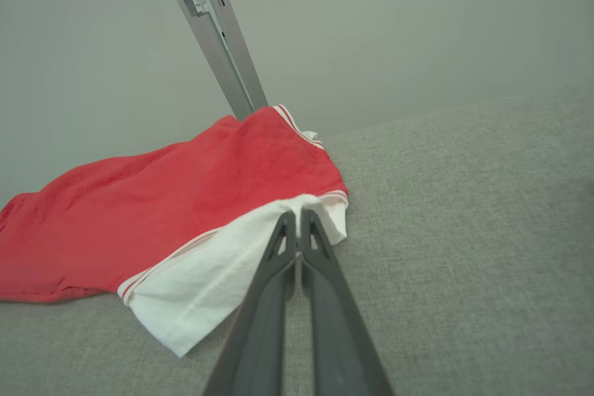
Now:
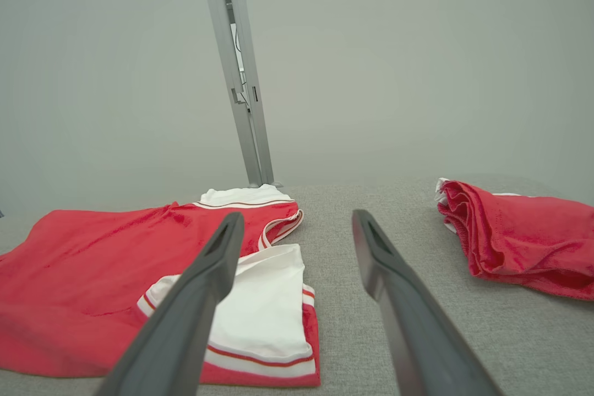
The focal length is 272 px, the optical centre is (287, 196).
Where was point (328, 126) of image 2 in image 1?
[342, 26]
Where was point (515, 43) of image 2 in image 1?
out of view
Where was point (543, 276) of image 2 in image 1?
out of view
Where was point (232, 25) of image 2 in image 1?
out of view
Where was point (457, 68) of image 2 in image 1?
out of view
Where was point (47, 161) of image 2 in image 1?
[5, 148]
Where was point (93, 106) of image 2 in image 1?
[16, 69]
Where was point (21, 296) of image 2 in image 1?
out of view
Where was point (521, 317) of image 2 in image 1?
out of view
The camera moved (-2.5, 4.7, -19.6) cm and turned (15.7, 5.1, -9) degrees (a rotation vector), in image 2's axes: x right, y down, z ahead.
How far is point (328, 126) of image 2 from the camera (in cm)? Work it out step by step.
Same point in image 1: (342, 26)
Lens distortion: small
Without the rotation = (342, 26) rotated by (-15.7, -5.1, 9) degrees = (330, 125)
Parallax in x = 330 - 328 = 2 px, too small to triangulate
Depth ≈ 69.0 cm
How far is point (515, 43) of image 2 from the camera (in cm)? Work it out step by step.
Same point in image 1: out of view, so can't triangulate
Depth ≈ 55.8 cm
